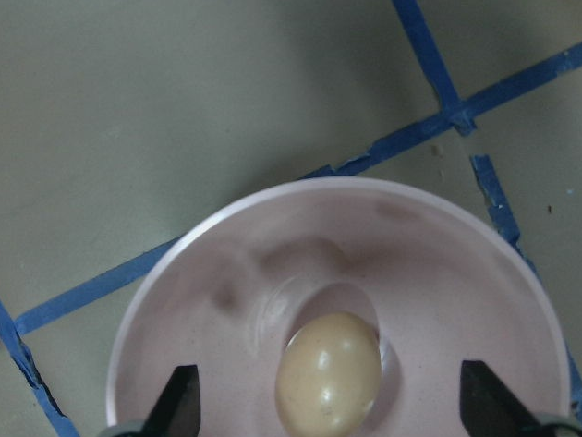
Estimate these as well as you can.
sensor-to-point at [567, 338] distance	0.206m
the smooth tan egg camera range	0.170m
